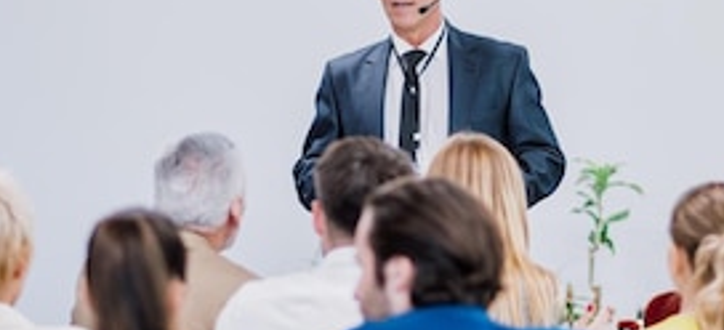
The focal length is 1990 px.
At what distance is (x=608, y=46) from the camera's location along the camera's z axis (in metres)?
7.28

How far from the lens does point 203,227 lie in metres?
4.22

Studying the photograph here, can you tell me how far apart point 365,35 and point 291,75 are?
324mm

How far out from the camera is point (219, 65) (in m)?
7.54

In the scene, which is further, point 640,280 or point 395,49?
point 640,280

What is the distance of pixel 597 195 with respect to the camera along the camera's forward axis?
708cm

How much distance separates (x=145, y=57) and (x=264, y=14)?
488 mm

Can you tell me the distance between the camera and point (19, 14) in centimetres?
767

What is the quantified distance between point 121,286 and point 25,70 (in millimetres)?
5152

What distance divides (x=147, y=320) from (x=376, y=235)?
16.1 inches

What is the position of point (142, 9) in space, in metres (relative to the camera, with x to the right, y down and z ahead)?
(-0.83, -0.59, 7.58)

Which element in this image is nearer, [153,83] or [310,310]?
[310,310]

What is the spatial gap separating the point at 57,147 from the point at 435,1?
94.6 inches

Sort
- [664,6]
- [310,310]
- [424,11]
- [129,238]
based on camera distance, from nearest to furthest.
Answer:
[129,238], [310,310], [424,11], [664,6]

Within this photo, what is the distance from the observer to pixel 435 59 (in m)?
5.79

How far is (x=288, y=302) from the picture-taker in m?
3.43

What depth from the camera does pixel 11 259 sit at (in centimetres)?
343

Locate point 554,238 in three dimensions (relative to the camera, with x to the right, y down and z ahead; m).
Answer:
(0.71, 0.27, 7.35)

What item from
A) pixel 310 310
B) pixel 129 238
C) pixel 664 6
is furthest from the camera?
pixel 664 6

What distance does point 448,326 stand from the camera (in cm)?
280

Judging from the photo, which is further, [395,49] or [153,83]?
[153,83]

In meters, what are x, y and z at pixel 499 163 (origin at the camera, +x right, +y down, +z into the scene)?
(0.26, 0.00, 3.84)

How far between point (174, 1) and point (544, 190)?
2.56 meters
